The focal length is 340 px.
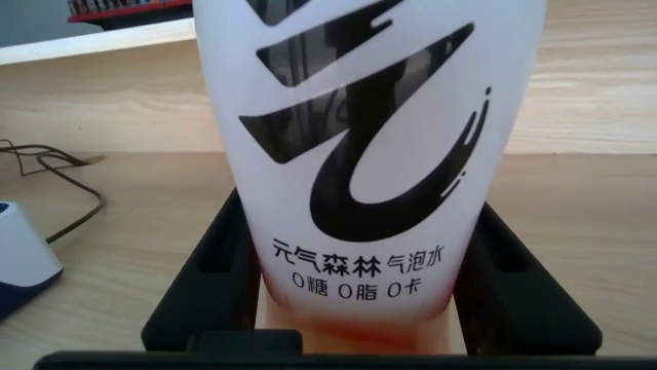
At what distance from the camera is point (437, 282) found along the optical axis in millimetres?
82

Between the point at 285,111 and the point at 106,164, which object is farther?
the point at 106,164

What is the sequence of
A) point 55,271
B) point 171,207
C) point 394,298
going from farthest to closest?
1. point 171,207
2. point 55,271
3. point 394,298

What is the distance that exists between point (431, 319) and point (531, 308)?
26 mm

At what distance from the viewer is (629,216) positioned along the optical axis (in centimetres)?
24.7

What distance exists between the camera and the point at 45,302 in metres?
0.25

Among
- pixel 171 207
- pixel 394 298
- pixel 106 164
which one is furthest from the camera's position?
pixel 106 164

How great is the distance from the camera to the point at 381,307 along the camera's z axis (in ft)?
0.26

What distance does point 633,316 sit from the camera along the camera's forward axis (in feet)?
0.58

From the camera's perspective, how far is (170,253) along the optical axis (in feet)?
0.93

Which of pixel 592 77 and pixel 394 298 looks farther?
pixel 592 77

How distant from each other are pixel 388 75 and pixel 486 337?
2.51 inches

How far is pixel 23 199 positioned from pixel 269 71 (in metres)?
0.53

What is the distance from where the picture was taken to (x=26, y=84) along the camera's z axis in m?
0.57

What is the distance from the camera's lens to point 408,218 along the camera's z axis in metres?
0.07

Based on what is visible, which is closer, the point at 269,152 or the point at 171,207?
the point at 269,152

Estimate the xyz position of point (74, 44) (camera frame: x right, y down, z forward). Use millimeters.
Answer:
(-272, -151, 368)

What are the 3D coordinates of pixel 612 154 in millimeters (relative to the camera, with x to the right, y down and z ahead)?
(280, -29, 330)

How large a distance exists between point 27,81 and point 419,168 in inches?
29.06

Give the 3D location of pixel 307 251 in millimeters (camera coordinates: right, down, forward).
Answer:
(-4, 15, 74)

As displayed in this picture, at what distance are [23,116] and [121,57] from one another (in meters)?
0.28

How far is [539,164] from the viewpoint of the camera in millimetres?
332
